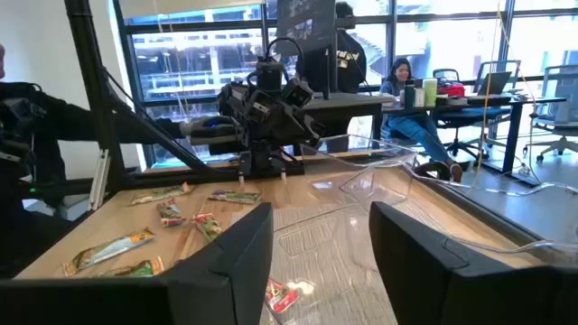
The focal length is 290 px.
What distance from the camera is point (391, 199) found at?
58.8 cm

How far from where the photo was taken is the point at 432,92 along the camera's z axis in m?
2.344

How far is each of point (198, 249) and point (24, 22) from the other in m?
3.317

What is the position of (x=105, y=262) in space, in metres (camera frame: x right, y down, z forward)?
(-0.282, 0.147, 0.433)

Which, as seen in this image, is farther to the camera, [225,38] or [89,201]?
[225,38]

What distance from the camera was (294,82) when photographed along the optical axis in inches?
23.30

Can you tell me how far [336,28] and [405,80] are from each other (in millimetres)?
1755

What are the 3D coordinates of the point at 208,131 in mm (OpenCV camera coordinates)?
(-285, -108, 972)

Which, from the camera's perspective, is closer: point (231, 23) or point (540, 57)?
point (231, 23)

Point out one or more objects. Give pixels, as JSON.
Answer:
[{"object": "table", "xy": [361, 190]}]

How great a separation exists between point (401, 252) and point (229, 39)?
11.729 ft

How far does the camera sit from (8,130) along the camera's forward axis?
0.705 m

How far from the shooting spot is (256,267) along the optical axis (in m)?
0.079

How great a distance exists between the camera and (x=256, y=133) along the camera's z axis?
2.364ft

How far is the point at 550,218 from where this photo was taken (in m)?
2.016

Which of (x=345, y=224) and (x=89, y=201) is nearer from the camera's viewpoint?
(x=345, y=224)

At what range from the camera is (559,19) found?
138.31 inches

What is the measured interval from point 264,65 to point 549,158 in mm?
3930
